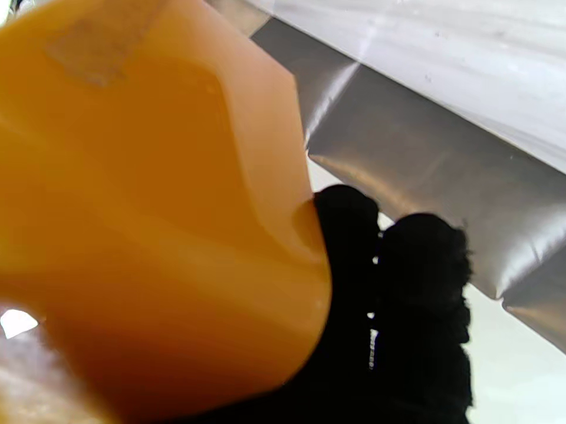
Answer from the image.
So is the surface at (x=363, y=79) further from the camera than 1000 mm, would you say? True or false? False.
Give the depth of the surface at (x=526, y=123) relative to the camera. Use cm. 35.2 cm.
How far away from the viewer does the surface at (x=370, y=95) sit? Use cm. 56.2 cm.
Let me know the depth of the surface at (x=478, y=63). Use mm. 275 mm.
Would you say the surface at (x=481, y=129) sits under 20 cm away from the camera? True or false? False.
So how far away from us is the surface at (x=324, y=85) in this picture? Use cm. 59.2 cm.
